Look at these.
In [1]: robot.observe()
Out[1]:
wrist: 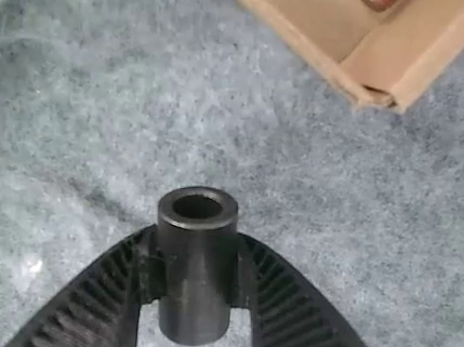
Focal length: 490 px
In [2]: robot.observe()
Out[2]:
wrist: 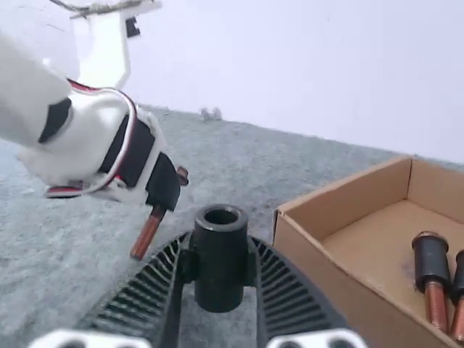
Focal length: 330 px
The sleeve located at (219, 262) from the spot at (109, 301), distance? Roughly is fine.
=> 0.04m.
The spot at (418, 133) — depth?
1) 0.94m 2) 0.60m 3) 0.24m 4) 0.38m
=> 4)
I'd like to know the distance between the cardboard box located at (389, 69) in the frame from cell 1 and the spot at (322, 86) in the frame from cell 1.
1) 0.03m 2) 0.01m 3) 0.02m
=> 1)
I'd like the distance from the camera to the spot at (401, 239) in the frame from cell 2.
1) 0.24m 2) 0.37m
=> 1)
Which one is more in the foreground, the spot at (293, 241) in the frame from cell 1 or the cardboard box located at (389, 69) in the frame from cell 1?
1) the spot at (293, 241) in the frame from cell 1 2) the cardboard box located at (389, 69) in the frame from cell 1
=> 2)
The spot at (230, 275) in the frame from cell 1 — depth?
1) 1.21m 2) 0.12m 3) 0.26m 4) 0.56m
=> 2)
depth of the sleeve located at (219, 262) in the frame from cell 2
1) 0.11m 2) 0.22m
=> 1)
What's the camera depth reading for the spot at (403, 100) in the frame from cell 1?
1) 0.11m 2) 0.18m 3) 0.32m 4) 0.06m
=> 1)
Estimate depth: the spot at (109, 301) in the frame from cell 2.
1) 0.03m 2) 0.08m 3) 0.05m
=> 2)
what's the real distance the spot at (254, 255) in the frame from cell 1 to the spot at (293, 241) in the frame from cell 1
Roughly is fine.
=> 0.03m.
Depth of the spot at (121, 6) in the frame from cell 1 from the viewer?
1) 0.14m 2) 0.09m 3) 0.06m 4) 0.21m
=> 1)
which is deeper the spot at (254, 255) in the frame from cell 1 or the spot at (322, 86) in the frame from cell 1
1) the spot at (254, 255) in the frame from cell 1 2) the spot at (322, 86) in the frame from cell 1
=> 2)
